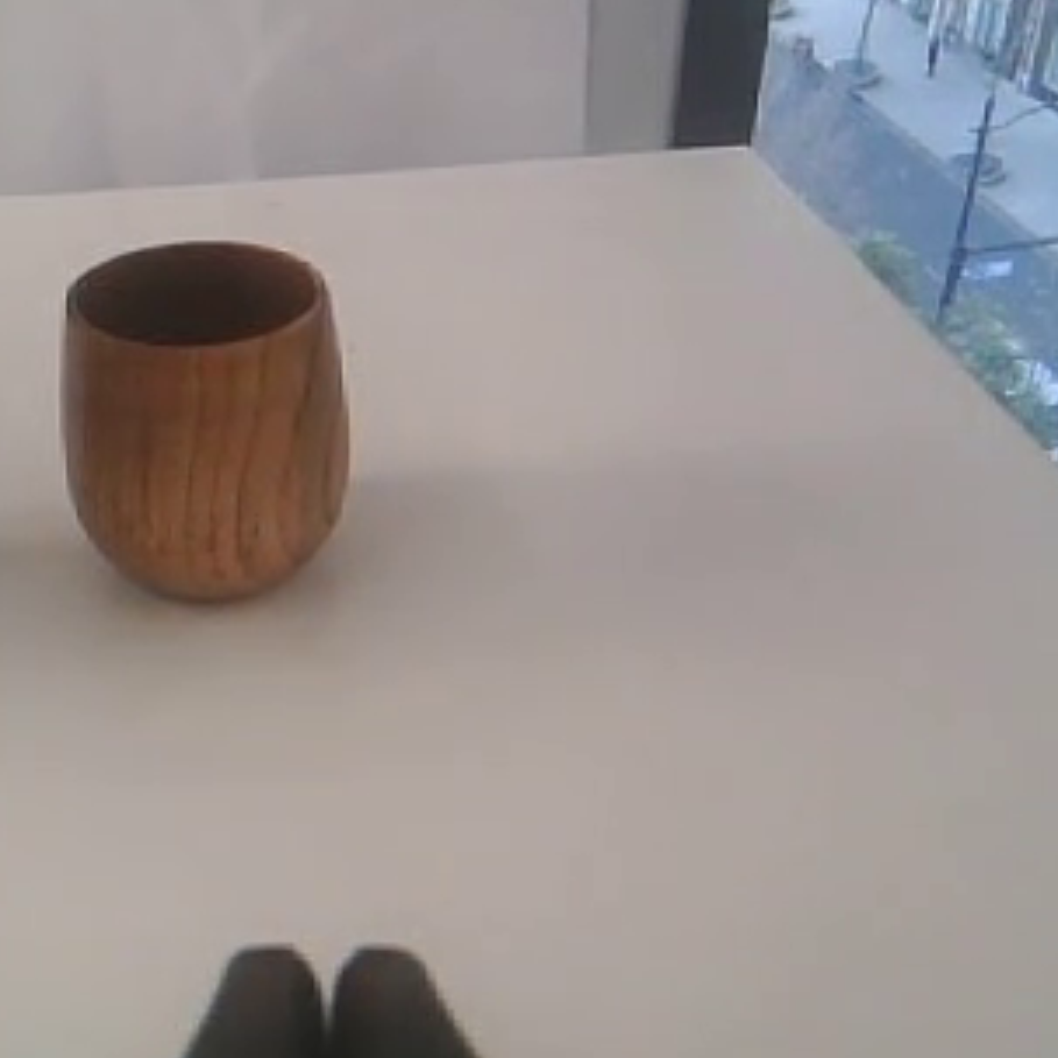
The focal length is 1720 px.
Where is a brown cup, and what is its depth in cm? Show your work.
Position in the image: (204, 417)
Edges: (206, 242), (206, 598)
Span in pixels = 598 - 242 = 356 px
True span ≈ 9.5 cm
Distance from the camera = focal length · true span / span in pixels = 1720 · 9.5 / 356 = 45.9 cm
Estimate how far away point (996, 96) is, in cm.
227.0
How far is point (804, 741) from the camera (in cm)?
43.0
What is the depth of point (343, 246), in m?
0.700
